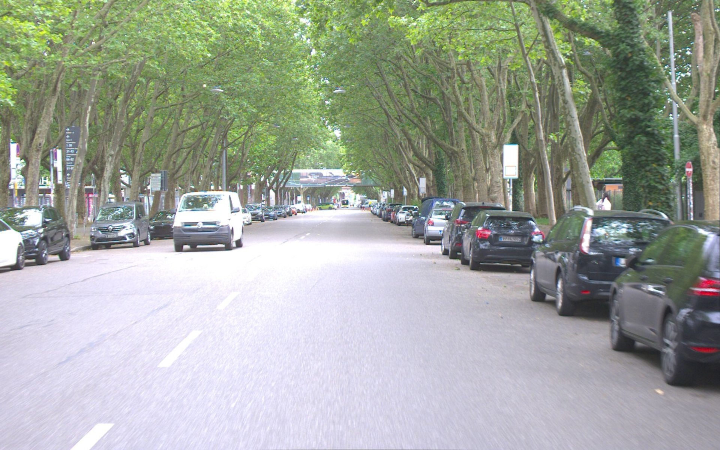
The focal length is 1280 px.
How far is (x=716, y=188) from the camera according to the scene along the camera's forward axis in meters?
47.6

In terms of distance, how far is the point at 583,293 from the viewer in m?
17.6

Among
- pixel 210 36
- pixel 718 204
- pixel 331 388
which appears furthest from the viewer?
pixel 210 36

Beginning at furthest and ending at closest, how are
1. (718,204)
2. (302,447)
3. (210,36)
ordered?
(210,36)
(718,204)
(302,447)

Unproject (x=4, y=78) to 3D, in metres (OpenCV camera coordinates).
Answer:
(-10.06, -4.03, 36.62)

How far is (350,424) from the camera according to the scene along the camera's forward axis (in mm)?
8776

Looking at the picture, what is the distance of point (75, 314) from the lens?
17220 millimetres

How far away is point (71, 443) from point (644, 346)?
7.32 meters

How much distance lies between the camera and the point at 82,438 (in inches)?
326

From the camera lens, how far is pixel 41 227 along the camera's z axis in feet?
112

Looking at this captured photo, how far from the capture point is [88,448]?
788cm

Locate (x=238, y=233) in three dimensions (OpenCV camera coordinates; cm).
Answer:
(-387, 42, 4163)

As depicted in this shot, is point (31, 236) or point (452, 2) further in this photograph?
point (452, 2)

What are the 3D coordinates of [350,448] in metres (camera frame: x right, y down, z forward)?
(-0.05, 1.41, 7.98)

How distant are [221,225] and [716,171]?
1888 centimetres

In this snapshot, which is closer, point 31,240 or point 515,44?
point 31,240

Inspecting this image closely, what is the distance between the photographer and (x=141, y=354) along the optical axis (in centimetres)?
1261

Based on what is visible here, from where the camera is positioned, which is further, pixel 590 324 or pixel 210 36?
pixel 210 36

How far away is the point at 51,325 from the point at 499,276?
13.0 m

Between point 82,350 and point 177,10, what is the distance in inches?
1553

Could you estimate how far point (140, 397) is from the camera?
995 cm

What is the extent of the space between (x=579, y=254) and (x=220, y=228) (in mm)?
25115

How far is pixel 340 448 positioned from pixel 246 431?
0.81m
